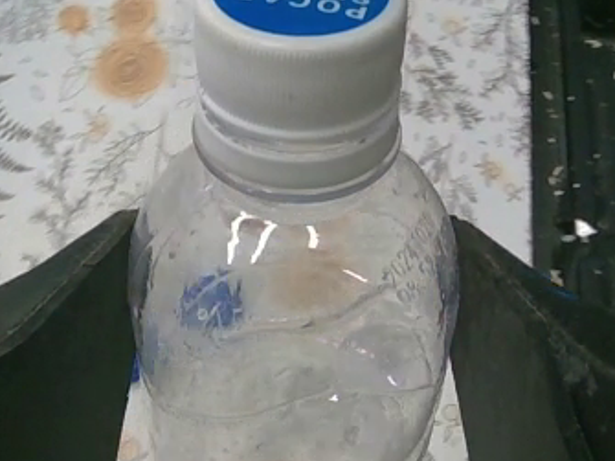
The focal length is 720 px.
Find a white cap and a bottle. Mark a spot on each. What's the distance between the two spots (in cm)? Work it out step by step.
White cap: at (301, 24), depth ≈ 9.2 cm
Bottle: at (292, 276), depth ≈ 11.0 cm
Difference across the image ≈ 3.5 cm
Depth difference = 11.0 - 9.2 = 1.8 cm
Straight-line distance = √(difference across the image² + depth difference²) = √(3.5² + 1.8²) = 3.9 cm
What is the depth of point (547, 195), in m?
0.386
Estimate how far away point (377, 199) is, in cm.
11.2
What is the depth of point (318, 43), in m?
0.090
